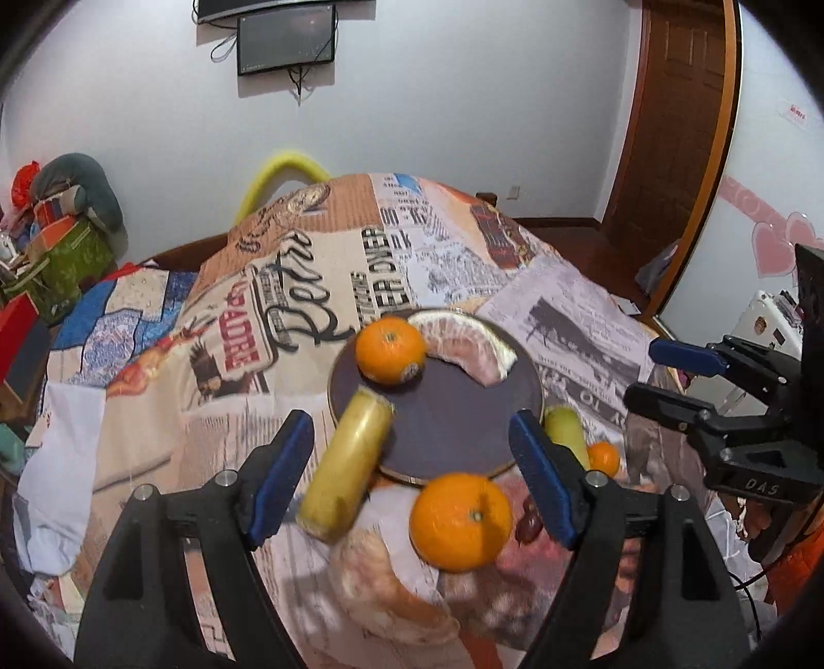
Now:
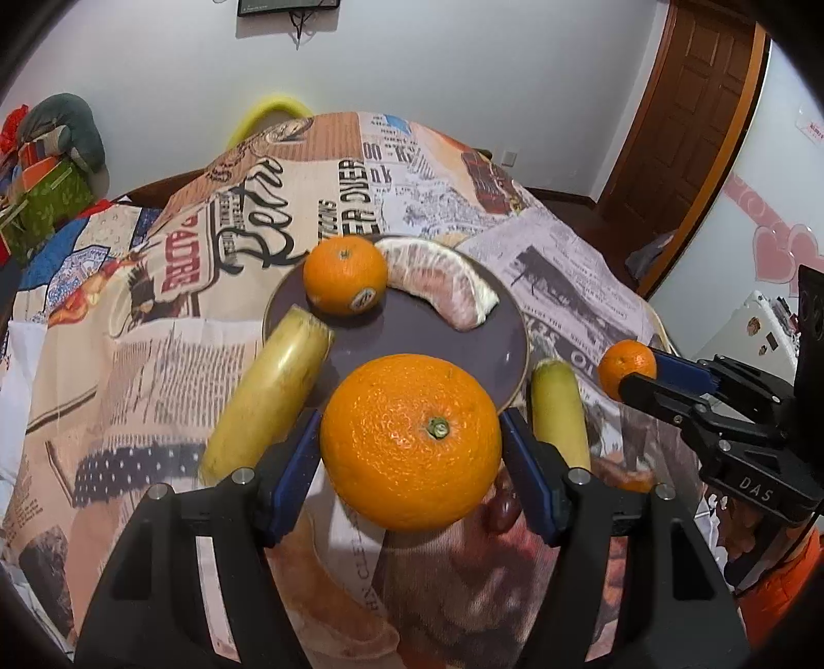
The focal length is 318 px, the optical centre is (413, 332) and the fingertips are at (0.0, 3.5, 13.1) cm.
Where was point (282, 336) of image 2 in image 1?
[356, 413]
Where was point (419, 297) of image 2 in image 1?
[452, 362]
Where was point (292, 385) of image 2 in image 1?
[370, 450]
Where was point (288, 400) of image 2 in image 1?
[368, 462]
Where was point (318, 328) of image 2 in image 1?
[383, 405]
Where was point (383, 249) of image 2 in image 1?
[418, 324]
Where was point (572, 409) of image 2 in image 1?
[579, 443]
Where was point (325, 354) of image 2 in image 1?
[390, 423]
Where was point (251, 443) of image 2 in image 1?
[343, 496]
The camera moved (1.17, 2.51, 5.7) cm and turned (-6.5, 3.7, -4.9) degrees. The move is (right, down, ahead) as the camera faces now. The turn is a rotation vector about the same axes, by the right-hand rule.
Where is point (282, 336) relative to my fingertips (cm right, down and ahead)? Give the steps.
Match in image 1: (356, 413)
Lens distortion: too large to triangulate
Depth by eye ~ 15.4 cm
Right of the camera ~ -6.8 cm
Down from the camera ~ 0.2 cm
Offset = (right, down, depth) - fingertips = (-6.8, 0.2, 15.4) - (0.0, 3.5, 13.1) = (-6.8, -3.3, 2.3) cm
Would the fingertips close on that exact spot? no
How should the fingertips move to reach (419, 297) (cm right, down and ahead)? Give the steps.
Match in image 1: (452, 362)
Lens distortion: small
Without the rotation = (452, 362) rotated by (6.5, -3.7, 4.9) degrees = (430, 328)
Parallax in y = 328 - 297 = 31 px
Pixels from centre = 328 - 332 = -4 px
Depth = (focal length * move down - pixels from centre * move ahead) / parallax = (318 * 2.51 - (-4) * 5.7) / 31 = (798.18 - (-22.8)) / 31 = 820.98 / 31 = 26.5 cm
Right of the camera = (x - centre x) * depth / focal length = (419 - 413) * 26.5 / 318 = 0.5 cm
Down from the camera = (y - centre y) * depth / focal length = (297 - 332) * 26.5 / 318 = -2.9 cm
Offset = (right, down, depth) - fingertips = (0.5, -2.9, 26.5) - (0.0, 3.5, 13.1) = (0.5, -6.4, 13.4) cm
Would the fingertips close on that exact spot? no
